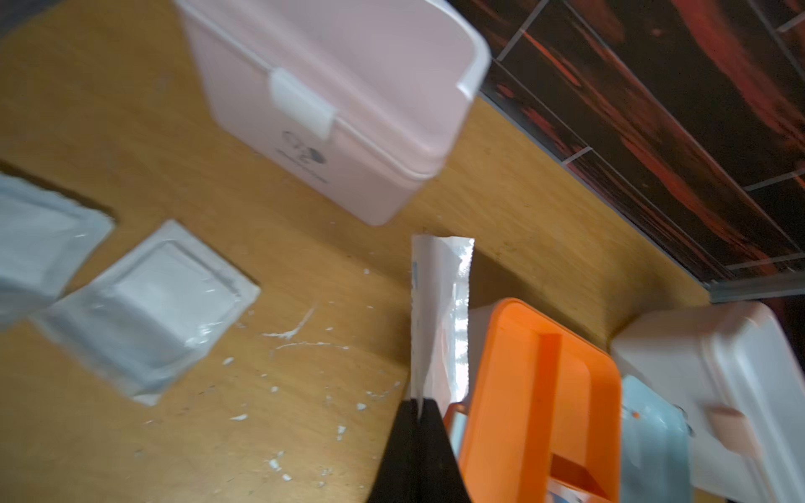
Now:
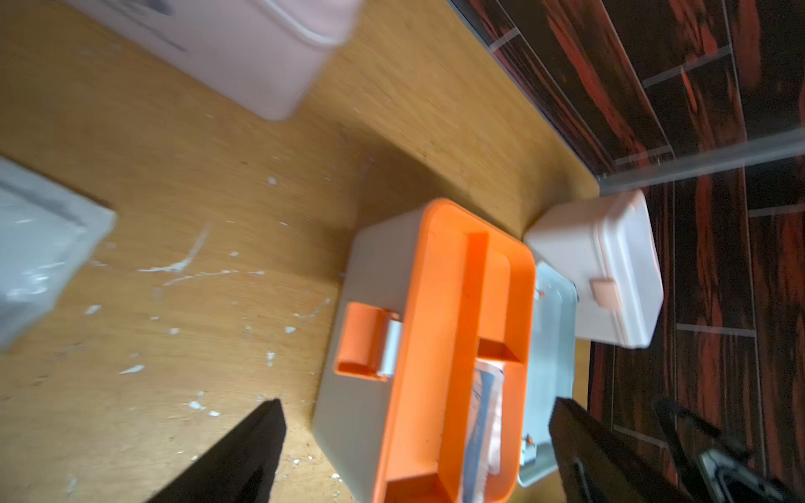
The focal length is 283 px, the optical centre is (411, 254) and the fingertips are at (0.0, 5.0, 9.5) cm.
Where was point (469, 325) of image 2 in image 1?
[540, 435]
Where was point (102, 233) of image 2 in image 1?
[248, 303]
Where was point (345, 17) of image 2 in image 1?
[440, 160]
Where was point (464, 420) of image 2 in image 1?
out of view
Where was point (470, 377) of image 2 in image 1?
[541, 497]
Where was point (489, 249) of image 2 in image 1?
[563, 353]
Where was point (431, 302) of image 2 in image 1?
[498, 401]
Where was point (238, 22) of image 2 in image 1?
[365, 166]
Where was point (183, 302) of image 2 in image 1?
[286, 365]
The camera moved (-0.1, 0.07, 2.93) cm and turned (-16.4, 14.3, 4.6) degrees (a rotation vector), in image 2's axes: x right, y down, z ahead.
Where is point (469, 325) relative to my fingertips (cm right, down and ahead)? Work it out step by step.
In image 1: (540, 435)
Lens distortion: small
Without the rotation = (540, 435) rotated by (16.4, -14.3, -4.6) degrees = (460, 321)
Shift in x = 460 − 469 = -9 px, too small to triangulate
Depth by eye ≈ 23.9 cm
Right of the camera ≈ 4.9 cm
Down from the camera ≈ 5.6 cm
From the fingertips = (right, down, depth) − fingertips = (4.9, 5.6, 23.9) − (0.0, 5.0, 9.5) = (4.9, 0.6, 14.4) cm
Between the fingers? no
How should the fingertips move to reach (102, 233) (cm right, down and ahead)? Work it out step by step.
In image 1: (248, 303)
Lens distortion: small
Without the rotation = (248, 303) rotated by (16.4, -14.3, -4.6) degrees = (142, 241)
Shift in x = 142 − 102 = 40 px
Pixels from centre = 142 − 411 = -269 px
Depth = (focal length × move right − pixels from centre × move ahead) / shift = (283 × (-0.1) − (-269) × 2.93) / 40 = (-28.3 − (-788.17)) / 40 = 759.87 / 40 = 19.0 cm
Right of the camera ≈ -20.9 cm
Down from the camera ≈ -1.4 cm
From the fingertips = (right, down, depth) − fingertips = (-20.9, -1.4, 19.0) − (0.0, 5.0, 9.5) = (-20.9, -6.4, 9.5) cm
Between the fingers? no
